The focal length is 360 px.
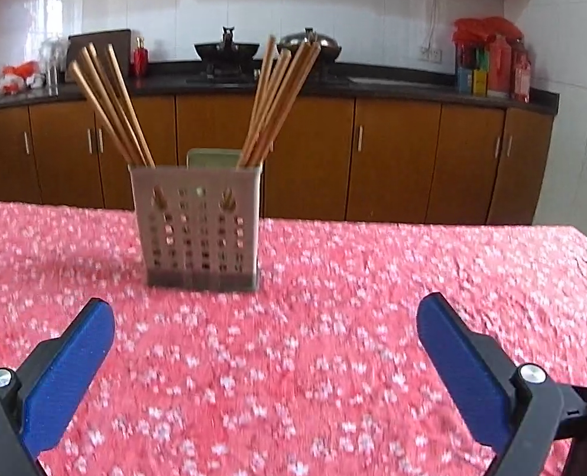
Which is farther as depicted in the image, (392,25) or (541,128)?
(392,25)

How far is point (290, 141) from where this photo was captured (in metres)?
1.55

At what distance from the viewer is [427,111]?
1.53m

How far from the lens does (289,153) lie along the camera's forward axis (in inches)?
62.08

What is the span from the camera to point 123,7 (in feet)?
5.45

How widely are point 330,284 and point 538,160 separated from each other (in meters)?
1.89

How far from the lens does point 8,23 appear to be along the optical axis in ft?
5.14

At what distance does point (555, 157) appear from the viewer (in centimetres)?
162.8

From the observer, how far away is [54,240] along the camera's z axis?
1.543 ft

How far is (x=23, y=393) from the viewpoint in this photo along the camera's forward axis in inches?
2.40

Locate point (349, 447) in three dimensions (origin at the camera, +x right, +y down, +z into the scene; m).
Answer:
(0.045, 0.160, 0.243)

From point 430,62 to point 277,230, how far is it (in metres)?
1.97

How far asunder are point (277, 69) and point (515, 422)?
0.29m

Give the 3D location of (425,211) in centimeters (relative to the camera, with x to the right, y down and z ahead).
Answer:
(67.5, -12.1, 177.4)

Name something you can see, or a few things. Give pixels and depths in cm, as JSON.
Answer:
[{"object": "red flowered cloth", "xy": [386, 342], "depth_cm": 34.9}, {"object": "beige perforated utensil holder", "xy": [201, 225], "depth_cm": 37.3}]

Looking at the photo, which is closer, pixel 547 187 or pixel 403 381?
pixel 403 381

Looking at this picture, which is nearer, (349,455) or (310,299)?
(349,455)

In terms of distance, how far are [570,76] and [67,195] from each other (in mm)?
2715
